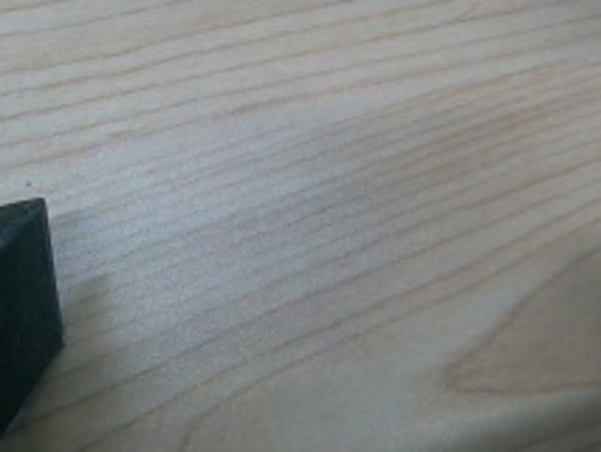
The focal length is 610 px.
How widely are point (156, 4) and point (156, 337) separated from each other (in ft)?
0.23

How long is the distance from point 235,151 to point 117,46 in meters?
0.03

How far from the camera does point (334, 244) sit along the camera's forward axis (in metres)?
0.11

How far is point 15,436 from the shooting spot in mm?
93

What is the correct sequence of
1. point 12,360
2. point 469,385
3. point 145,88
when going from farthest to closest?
1. point 145,88
2. point 469,385
3. point 12,360

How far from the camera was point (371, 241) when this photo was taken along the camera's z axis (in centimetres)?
10.6

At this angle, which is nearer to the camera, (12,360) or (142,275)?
(12,360)

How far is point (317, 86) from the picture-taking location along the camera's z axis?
0.12m

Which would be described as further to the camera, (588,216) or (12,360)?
(588,216)

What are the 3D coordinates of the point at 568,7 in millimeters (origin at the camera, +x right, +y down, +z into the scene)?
(56, -46, 126)

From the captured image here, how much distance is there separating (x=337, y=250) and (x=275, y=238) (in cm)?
1.1

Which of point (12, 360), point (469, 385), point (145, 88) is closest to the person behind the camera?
point (12, 360)

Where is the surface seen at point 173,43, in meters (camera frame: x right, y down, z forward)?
(-0.025, -0.037, 0.121)

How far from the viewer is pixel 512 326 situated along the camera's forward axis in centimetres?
10.0

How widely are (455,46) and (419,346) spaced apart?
6.1 cm

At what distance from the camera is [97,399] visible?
9.6 centimetres

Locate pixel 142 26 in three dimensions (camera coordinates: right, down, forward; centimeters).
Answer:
(-3.2, -4.1, 12.3)

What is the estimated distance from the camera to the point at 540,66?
0.394ft

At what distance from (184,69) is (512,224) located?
0.07 meters

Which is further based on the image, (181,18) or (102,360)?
(181,18)

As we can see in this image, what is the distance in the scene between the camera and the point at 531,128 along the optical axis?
0.377ft

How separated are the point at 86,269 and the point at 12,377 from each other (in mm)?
30

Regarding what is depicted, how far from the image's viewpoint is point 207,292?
0.10 metres
